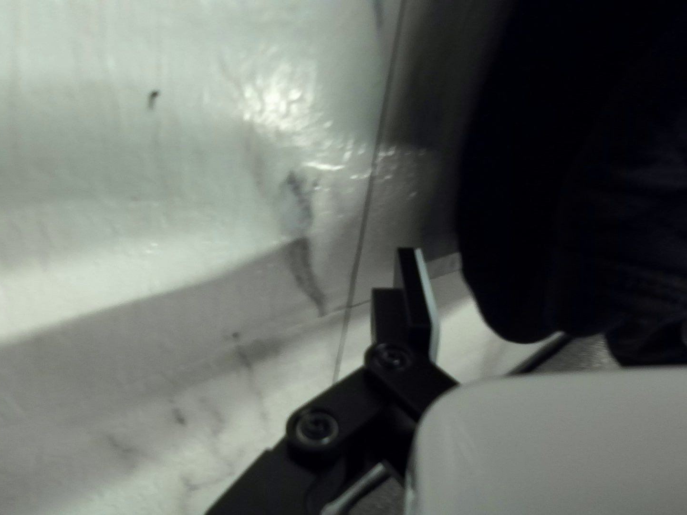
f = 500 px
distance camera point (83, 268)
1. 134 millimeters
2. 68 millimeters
1.
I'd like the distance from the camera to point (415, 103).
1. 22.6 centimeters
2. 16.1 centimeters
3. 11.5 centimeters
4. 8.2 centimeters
2.
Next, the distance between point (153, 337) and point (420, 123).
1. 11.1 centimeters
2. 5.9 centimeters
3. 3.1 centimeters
1.
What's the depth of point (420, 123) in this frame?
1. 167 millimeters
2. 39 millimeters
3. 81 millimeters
1.
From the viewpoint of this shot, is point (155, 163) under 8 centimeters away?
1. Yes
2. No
2.
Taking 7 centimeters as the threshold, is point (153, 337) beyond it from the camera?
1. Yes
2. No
1.
